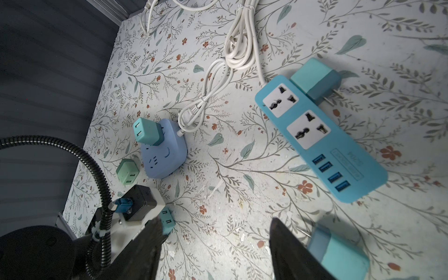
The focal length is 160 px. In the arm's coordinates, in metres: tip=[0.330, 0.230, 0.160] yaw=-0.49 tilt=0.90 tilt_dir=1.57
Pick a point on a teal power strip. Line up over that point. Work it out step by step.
Teal power strip: at (319, 138)
Spot straight below the gripper: (269, 203)
Offset right in the picture ≈ 0.070 m
Offset up in the picture ≈ 0.070 m
Picture right, in the arm's axes = (cos(yaw), sin(yaw)) = (cos(-0.49), sin(-0.49)) = (0.882, -0.471)
Picture up, in the arm's axes = (-sin(yaw), cos(yaw)) = (0.471, 0.882)
Move = offset right · picture right + offset up · picture up = 0.070 · (0.882, -0.471) + 0.070 · (0.471, 0.882) = (0.095, 0.029) m
New position = tip + move = (0.330, 0.230) + (0.095, 0.029) = (0.425, 0.259) m
Distance to move = √(0.095² + 0.029²) = 0.099 m
Lined up before the move (within 0.02 m)? 0.099 ≥ 0.02, so no
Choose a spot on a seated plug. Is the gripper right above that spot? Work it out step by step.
Seated plug: at (145, 131)
Spot straight below the gripper: (269, 203)
Offset right in the picture ≈ -0.186 m
Offset up in the picture ≈ 0.111 m
Picture right, in the arm's axes = (cos(yaw), sin(yaw)) = (cos(-0.49), sin(-0.49)) = (0.882, -0.471)
Picture up, in the arm's axes = (-sin(yaw), cos(yaw)) = (0.471, 0.882)
Move = offset right · picture right + offset up · picture up = -0.186 · (0.882, -0.471) + 0.111 · (0.471, 0.882) = (-0.112, 0.186) m
New position = tip + move = (0.330, 0.230) + (-0.112, 0.186) = (0.218, 0.416) m
Distance to move = √((-0.112)² + 0.186²) = 0.217 m
Lined up (within 0.02 m)? 0.217 ≥ 0.02, so no
